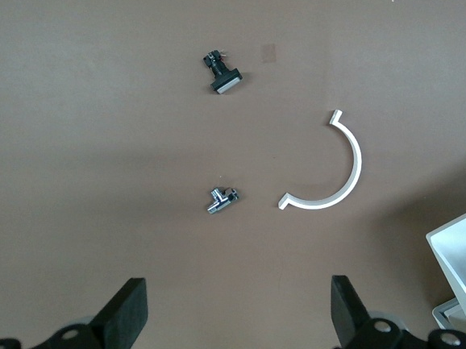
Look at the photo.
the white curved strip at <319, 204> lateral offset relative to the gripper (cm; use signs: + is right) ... 11
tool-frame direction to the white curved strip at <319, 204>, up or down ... down
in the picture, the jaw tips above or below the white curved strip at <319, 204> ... below
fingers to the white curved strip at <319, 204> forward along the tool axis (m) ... 0.38
